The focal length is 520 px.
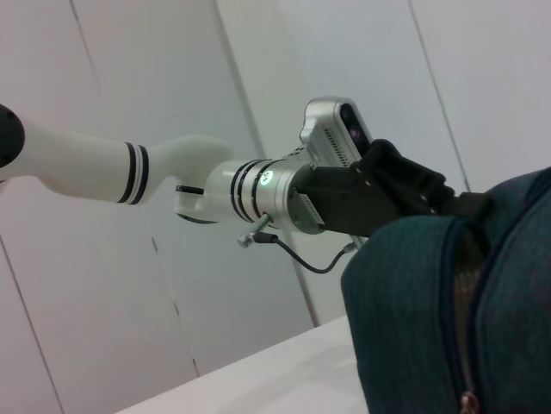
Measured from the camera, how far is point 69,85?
1345mm

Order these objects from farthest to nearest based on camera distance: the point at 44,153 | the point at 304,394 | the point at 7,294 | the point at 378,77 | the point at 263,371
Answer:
the point at 7,294 > the point at 378,77 > the point at 263,371 > the point at 304,394 > the point at 44,153

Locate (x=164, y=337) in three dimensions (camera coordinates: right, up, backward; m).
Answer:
(-0.311, -0.344, -1.398)

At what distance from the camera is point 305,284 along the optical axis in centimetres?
145.7

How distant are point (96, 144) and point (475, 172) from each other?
48.3cm

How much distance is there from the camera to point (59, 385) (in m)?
1.346

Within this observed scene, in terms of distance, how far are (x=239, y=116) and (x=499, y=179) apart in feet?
2.873

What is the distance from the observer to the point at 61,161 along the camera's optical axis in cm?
41.9

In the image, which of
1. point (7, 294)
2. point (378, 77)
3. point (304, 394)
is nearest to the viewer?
point (304, 394)

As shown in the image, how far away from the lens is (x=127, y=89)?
1.370 metres

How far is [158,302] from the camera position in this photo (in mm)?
1395

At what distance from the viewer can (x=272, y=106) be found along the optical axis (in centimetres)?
124.7

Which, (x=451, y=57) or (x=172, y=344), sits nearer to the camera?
(x=451, y=57)

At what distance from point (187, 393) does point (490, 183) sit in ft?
1.518

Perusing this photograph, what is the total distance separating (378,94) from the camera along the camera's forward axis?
32.68 inches

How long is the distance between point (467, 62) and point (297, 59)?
18.12 inches

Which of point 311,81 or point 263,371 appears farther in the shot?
point 311,81

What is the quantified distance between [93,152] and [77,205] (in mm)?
994

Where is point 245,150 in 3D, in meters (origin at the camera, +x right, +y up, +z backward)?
(-0.097, 0.158, -1.420)

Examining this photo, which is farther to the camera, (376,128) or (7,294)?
(7,294)

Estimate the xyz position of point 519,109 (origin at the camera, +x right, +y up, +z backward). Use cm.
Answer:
(27.2, 11.3, -60.1)

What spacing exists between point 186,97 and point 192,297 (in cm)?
53.4

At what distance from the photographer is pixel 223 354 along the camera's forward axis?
4.672 ft
